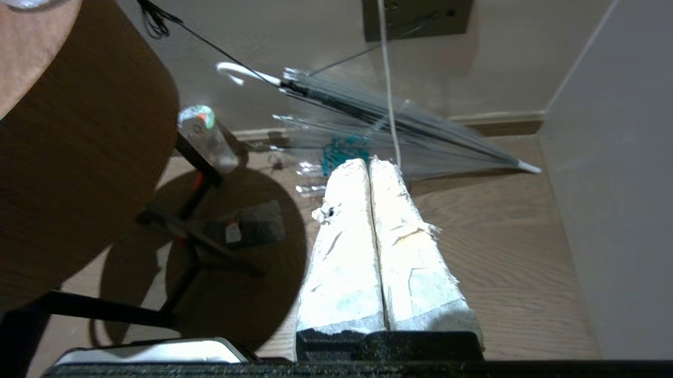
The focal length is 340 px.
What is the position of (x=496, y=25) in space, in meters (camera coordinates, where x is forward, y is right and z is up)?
(0.578, 0.279, 0.285)

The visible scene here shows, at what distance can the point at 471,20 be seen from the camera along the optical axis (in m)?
0.57

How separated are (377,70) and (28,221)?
1.921ft

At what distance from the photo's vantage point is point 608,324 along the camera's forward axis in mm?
604

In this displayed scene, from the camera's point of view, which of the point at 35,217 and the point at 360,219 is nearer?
the point at 360,219

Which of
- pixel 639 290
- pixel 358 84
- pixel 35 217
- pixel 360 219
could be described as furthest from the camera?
pixel 358 84

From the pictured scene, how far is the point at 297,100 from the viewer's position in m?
0.66

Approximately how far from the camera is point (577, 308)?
2.227 ft

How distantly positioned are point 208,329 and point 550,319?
72.8cm

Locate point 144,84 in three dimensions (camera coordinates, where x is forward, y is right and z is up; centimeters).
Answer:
(35.4, -20.0, 11.2)

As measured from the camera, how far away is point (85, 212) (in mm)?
317

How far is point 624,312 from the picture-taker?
0.56 metres

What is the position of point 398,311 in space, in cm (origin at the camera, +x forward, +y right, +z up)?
(6.5, 1.2, -2.3)

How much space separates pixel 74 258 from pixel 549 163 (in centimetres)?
89.7

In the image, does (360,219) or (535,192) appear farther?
(535,192)

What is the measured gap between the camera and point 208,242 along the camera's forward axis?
0.54m

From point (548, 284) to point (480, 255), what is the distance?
0.14 m

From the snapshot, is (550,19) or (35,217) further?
(550,19)

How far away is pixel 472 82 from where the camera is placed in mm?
709

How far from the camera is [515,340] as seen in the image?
67.0 centimetres

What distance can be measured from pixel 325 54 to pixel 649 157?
1.793ft

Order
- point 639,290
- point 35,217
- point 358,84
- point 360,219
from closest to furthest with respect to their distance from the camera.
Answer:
point 360,219 → point 35,217 → point 639,290 → point 358,84

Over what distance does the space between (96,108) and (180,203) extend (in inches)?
25.50
